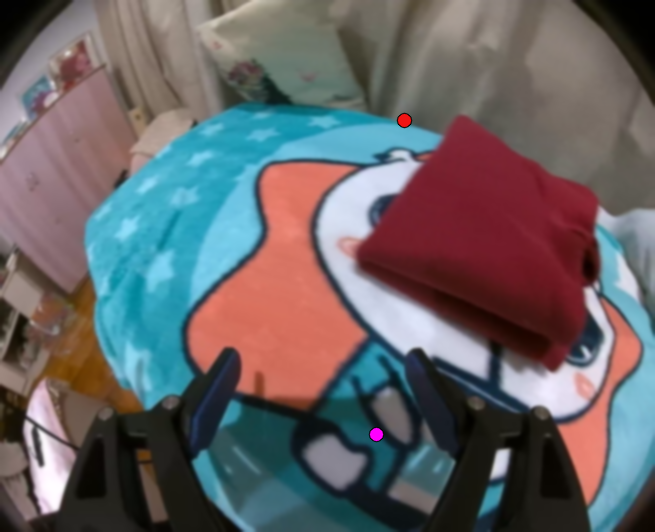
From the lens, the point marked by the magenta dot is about 0.135 metres away.
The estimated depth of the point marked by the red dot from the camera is 0.381 metres.
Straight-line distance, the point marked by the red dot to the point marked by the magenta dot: 0.479 metres.
